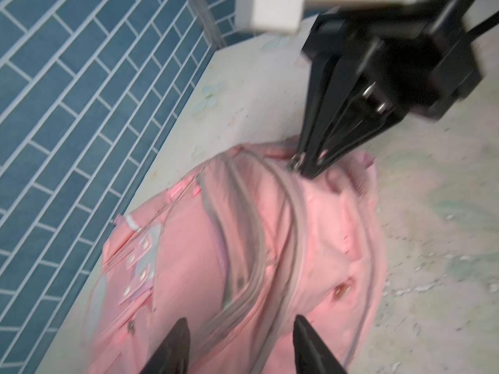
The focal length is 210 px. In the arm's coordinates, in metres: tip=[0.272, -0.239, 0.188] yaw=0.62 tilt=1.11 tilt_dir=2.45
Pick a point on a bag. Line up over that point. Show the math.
Bag: at (255, 246)
Spot straight below the gripper: (277, 332)
Offset right in the picture ≈ -0.009 m
Offset up in the picture ≈ 0.054 m
Picture right, in the arm's axes = (cos(yaw), sin(yaw)) = (cos(0.62), sin(0.62)) = (0.814, 0.581)
Picture up, in the arm's axes = (-sin(yaw), cos(yaw)) = (-0.581, 0.814)
Move = offset right · picture right + offset up · picture up = -0.009 · (0.814, 0.581) + 0.054 · (-0.581, 0.814) = (-0.039, 0.039) m
Goal = tip + move = (0.272, -0.239) + (-0.039, 0.039) = (0.233, -0.200) m
Distance to move = √((-0.039)² + 0.039²) = 0.055 m
Lined up before moving (within 0.02 m)? 0.055 ≥ 0.02, so no
